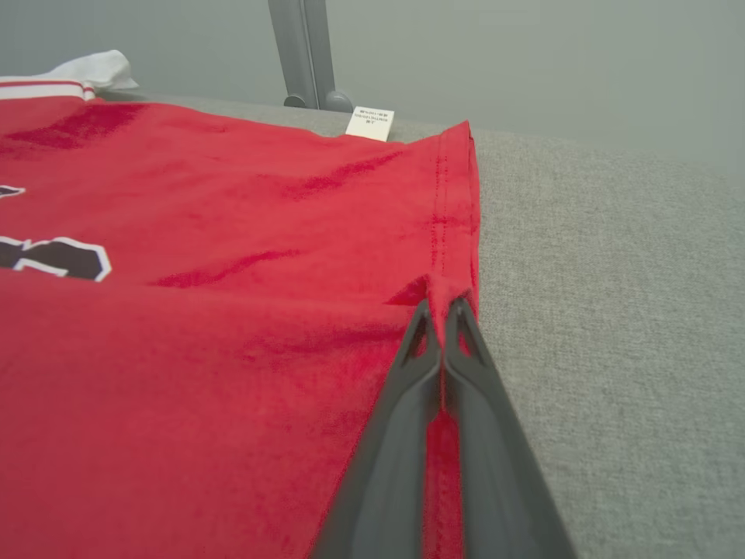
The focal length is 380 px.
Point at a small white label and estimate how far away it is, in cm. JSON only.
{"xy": [369, 122], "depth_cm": 24.7}
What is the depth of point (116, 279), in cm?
13.8
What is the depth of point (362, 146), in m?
0.220
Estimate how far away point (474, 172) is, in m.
0.211
